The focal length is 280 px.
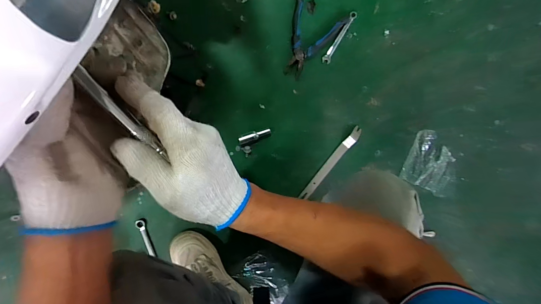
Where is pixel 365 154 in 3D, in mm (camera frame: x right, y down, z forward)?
(247, 7, 731)

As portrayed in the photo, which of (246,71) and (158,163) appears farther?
(246,71)

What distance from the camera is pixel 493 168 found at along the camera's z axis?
2.569 feet

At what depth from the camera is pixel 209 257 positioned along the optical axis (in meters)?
0.667

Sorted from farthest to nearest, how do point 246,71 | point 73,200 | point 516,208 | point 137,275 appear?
1. point 516,208
2. point 246,71
3. point 137,275
4. point 73,200

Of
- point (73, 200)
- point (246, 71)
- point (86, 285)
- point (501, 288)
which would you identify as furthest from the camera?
point (501, 288)

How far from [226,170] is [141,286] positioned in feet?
0.608

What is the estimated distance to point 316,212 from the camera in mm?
300

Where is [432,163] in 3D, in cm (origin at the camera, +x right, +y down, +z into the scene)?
(40.8, 2.8, 71.2)

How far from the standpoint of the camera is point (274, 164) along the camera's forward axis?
0.712 meters

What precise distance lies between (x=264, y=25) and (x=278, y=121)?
8.91 inches

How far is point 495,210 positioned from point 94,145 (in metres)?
1.121

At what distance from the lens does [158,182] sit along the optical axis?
242 millimetres

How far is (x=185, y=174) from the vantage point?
0.240 m

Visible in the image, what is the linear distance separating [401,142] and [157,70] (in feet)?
1.960

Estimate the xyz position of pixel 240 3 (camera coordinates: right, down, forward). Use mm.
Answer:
(-70, -346, 657)

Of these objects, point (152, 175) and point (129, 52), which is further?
point (129, 52)

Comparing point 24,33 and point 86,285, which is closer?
point 24,33

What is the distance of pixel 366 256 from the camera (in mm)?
288

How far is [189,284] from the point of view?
15.86 inches

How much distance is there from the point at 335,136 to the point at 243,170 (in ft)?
0.805

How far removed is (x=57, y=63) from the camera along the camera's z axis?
0.572 ft
